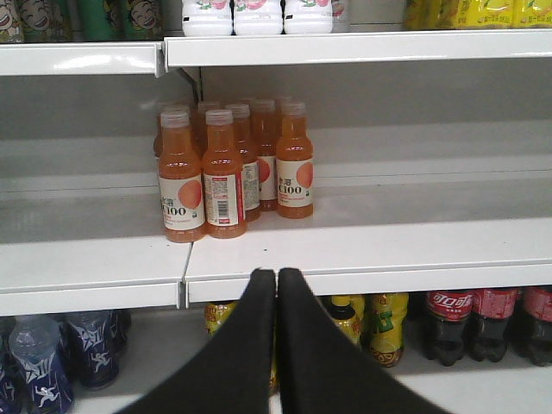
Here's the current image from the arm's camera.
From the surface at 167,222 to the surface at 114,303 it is 6 in.
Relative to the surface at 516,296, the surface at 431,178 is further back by 5 in.
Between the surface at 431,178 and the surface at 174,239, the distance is 22 in.
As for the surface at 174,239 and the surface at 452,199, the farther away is the surface at 452,199.
